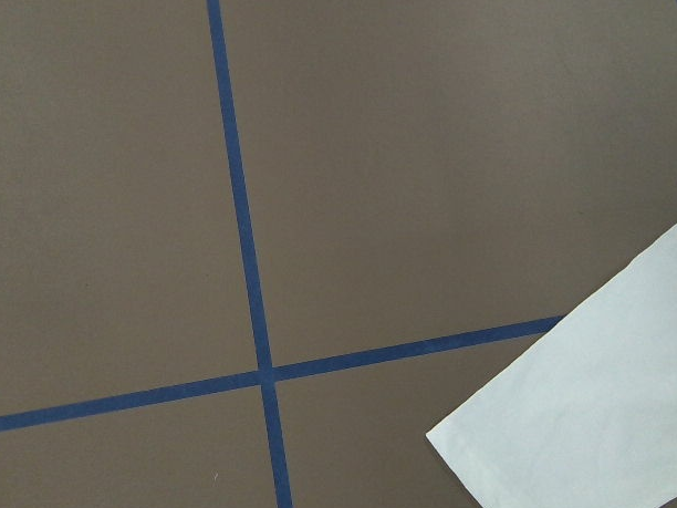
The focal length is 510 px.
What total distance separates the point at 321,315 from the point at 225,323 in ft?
0.225

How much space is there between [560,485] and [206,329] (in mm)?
271

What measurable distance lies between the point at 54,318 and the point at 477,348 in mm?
301

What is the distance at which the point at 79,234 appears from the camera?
1.229ft

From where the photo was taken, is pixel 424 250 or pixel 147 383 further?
pixel 424 250

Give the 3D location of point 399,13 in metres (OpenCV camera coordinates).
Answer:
(0.050, -0.197, 0.424)

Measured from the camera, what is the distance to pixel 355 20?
0.421m

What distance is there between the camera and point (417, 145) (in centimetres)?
40.2

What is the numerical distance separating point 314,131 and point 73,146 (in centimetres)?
18.1

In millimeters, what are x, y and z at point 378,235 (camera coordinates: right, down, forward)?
(30, -14, 386)

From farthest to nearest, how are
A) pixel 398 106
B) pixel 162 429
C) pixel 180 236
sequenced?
pixel 398 106, pixel 180 236, pixel 162 429

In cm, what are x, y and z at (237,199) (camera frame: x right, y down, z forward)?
(-7.6, -4.0, 38.6)

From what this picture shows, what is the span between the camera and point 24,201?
37.7cm

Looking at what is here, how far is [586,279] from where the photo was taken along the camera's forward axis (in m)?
0.386

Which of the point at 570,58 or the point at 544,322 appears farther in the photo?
the point at 570,58

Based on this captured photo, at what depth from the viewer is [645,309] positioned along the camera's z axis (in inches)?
15.10

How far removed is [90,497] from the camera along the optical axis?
13.37 inches

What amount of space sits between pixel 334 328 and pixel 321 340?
13mm

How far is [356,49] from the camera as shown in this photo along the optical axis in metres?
0.416

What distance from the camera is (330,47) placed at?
16.34 inches

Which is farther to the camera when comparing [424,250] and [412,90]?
[412,90]

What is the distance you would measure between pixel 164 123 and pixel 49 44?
0.369 feet

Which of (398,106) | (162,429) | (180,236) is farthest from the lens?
(398,106)
